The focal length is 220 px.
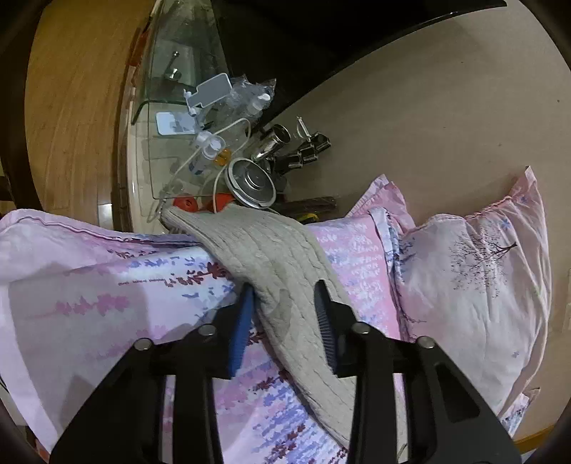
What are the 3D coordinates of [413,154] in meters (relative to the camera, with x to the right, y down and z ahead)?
(0.266, -0.159, 0.379)

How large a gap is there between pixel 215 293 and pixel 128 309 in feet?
0.15

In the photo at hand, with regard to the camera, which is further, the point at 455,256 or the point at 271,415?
the point at 455,256

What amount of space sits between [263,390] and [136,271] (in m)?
0.10

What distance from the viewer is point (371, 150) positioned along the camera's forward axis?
442 millimetres

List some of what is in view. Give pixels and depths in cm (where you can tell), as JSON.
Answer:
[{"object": "glass side table", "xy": [170, 143]}, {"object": "pink pillow", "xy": [481, 267]}, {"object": "pink floral sheet", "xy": [106, 285], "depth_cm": 7.3}]

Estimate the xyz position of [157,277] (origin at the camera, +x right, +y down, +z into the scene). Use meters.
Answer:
(-0.060, 0.021, 0.090)

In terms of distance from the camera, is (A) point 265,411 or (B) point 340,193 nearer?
(A) point 265,411

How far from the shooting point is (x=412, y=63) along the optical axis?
1.055 ft

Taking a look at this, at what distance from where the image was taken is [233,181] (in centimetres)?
44.5

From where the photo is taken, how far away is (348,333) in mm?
77

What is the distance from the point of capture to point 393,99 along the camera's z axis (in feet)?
1.24

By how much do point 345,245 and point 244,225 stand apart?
121mm

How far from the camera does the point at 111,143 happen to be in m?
0.63

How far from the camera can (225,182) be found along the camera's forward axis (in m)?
0.45

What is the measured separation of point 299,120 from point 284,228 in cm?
46.6

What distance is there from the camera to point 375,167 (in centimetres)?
44.4
